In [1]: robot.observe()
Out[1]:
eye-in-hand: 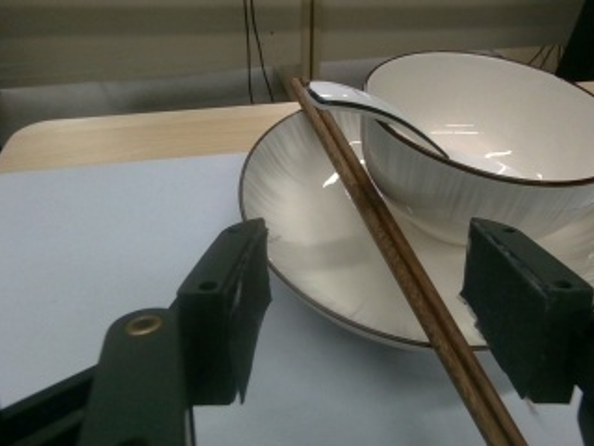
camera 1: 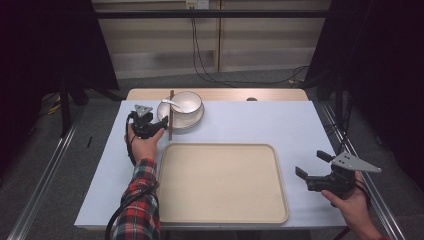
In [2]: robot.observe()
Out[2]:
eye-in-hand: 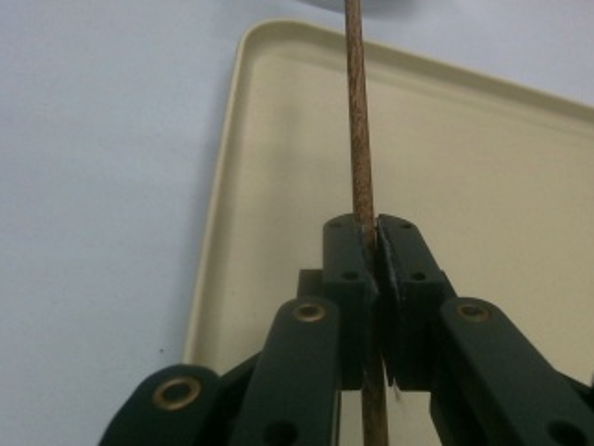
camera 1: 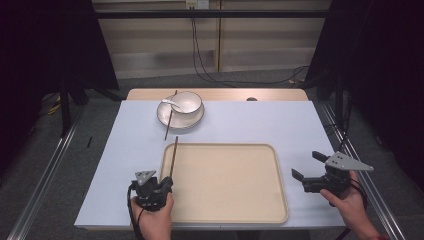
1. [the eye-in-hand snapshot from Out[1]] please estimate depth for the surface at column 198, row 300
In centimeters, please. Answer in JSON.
{"estimate_cm": 7.5}
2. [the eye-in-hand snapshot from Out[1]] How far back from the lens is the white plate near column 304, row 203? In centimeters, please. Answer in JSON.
{"estimate_cm": 22.0}
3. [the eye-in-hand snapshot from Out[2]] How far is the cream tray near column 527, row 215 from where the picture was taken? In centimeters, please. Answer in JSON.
{"estimate_cm": 20.3}
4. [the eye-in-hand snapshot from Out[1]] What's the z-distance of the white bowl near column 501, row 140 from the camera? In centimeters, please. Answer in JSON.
{"estimate_cm": 20.7}
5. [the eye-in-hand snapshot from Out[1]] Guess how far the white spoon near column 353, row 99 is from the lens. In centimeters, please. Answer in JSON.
{"estimate_cm": 14.6}
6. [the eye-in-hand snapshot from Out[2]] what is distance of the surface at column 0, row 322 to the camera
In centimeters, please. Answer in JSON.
{"estimate_cm": 12.4}
